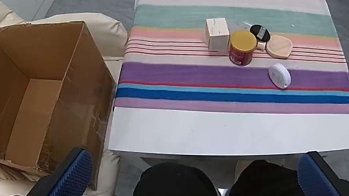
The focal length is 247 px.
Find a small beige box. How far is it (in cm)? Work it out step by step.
Position in the image: (217, 33)
Edges: (217, 18), (217, 51)
Span in the image = 51 − 18 = 33 px
True span ≈ 7.2 cm
Distance = focal length × true span / span in the image = 247 × 7.2 / 33 = 53.9 cm
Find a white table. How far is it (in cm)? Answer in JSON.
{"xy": [232, 132], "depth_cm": 47.7}
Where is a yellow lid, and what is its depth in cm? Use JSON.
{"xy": [243, 48], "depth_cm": 50.1}
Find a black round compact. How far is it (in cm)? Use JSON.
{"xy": [259, 32], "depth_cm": 55.2}
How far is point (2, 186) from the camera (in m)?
0.35
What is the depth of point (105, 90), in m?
0.52
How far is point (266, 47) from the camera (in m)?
0.56
